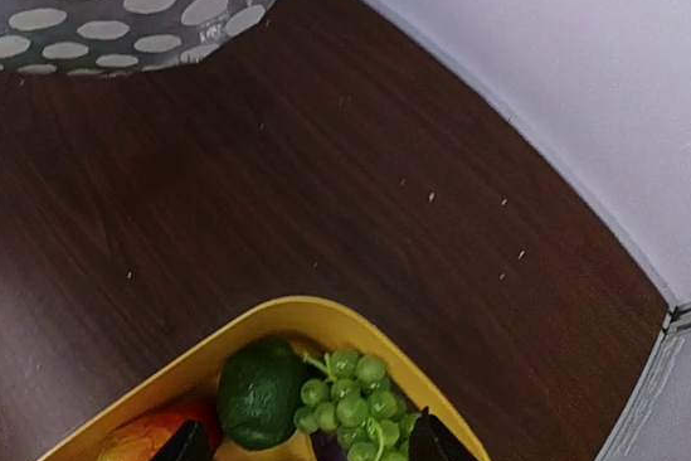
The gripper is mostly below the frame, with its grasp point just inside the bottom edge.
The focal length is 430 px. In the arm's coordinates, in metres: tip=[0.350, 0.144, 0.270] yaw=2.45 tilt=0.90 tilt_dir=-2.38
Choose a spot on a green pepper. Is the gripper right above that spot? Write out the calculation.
Green pepper: pixel (261, 391)
Where the gripper would land: (270, 425)
Error right in the image ≈ -0.006 m
Error up in the image ≈ 0.023 m
Image right, in the arm's axes = (cos(yaw), sin(yaw)) = (cos(2.45), sin(2.45)) = (-0.770, 0.638)
Image up, in the arm's axes = (-sin(yaw), cos(yaw)) = (-0.638, -0.770)
Move = error right × image right + error up × image up = -0.006 × (-0.770, 0.638) + 0.023 × (-0.638, -0.770) = (-0.010, -0.022) m
Goal = tip + move = (0.350, 0.144) + (-0.010, -0.022) = (0.340, 0.122) m
Length of the move = √((-0.010)² + (-0.022)²) = 0.024 m
Lined up (within 0.02 m)? 0.024 ≥ 0.02, so no
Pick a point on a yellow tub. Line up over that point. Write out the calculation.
Yellow tub: pixel (310, 313)
Where the gripper would land: (270, 425)
Error right in the image ≈ 0.022 m
Error up in the image ≈ 0.069 m
Image right, in the arm's axes = (cos(yaw), sin(yaw)) = (cos(2.45), sin(2.45)) = (-0.770, 0.638)
Image up, in the arm's axes = (-sin(yaw), cos(yaw)) = (-0.638, -0.770)
Move = error right × image right + error up × image up = 0.022 × (-0.770, 0.638) + 0.069 × (-0.638, -0.770) = (-0.061, -0.039) m
Goal = tip + move = (0.350, 0.144) + (-0.061, -0.039) = (0.289, 0.105) m
Length of the move = √((-0.061)² + (-0.039)²) = 0.072 m
Lined up before the move (within 0.02 m)? 0.072 ≥ 0.02, so no
